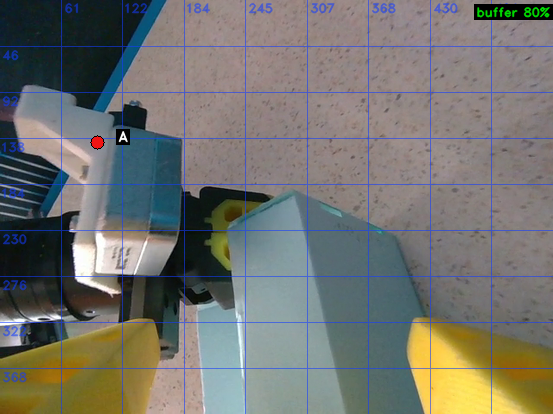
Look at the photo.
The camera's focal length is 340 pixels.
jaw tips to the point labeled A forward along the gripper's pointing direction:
4.0cm
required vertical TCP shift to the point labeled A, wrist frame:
Up 4.4cm
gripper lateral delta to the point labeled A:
Left 6.1cm
